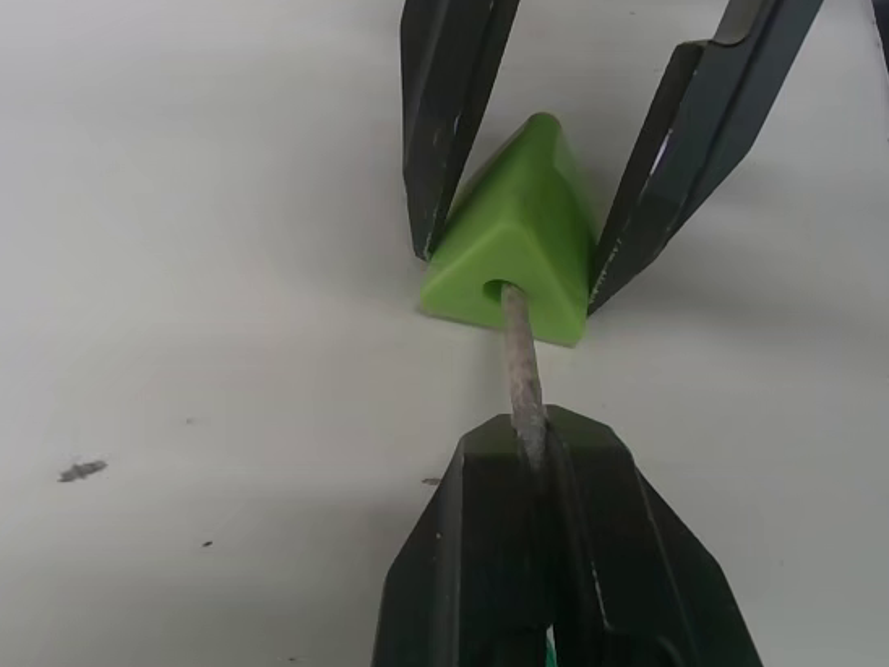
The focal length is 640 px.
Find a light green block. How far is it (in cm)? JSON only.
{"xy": [521, 228], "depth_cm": 10.6}
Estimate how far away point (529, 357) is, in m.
0.10
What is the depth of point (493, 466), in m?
0.07
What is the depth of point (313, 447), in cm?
11.1
